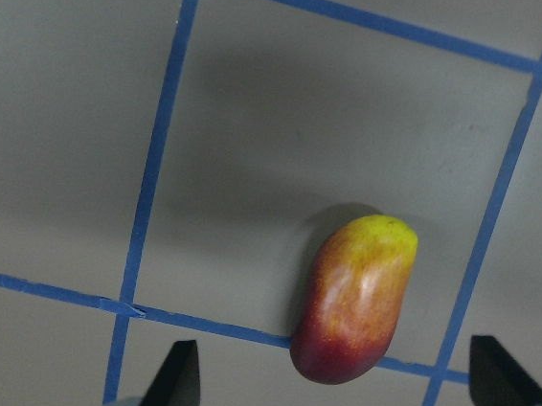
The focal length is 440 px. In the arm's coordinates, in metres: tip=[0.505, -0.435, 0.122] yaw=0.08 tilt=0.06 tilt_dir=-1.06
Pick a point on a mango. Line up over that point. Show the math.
Mango: at (363, 265)
Spot straight below the gripper: (311, 241)
Offset right in the image ≈ 0.030 m
Offset up in the image ≈ -0.008 m
Image right, in the arm's axes = (cos(yaw), sin(yaw)) = (cos(0.08), sin(0.08)) = (0.997, 0.080)
Image up, in the arm's axes = (-sin(yaw), cos(yaw)) = (-0.080, 0.997)
Move = offset right * image right + offset up * image up = 0.030 * (0.997, 0.080) + (-0.008) * (-0.080, 0.997) = (0.031, -0.006) m
Target = tip + move = (0.505, -0.435) + (0.031, -0.006) = (0.536, -0.441) m
Distance to move = sqrt(0.031^2 + (-0.006)^2) = 0.032 m
Lined up before the move (within 0.02 m)? 0.032 >= 0.02, so no
